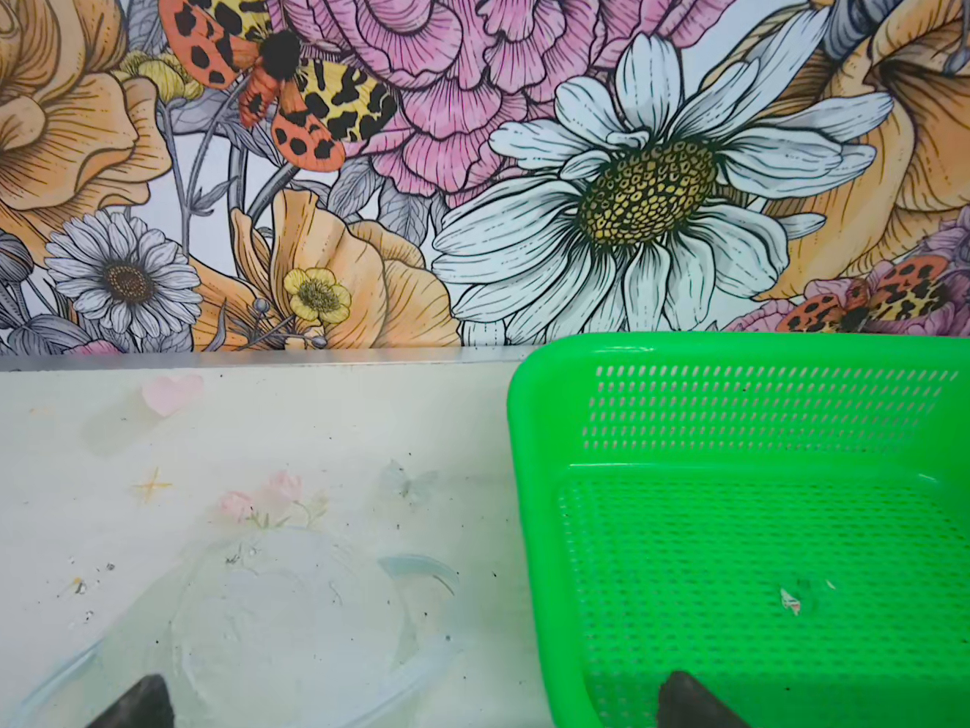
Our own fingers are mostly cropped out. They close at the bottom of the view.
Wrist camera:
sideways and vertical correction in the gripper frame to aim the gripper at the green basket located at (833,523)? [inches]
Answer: right by 11.9 in; down by 5.2 in
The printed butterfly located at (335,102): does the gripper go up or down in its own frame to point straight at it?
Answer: up
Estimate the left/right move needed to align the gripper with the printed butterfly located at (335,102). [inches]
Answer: left by 2.1 in
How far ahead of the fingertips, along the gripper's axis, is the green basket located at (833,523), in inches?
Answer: 8.7 in
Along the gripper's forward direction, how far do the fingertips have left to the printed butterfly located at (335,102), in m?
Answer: 0.345 m
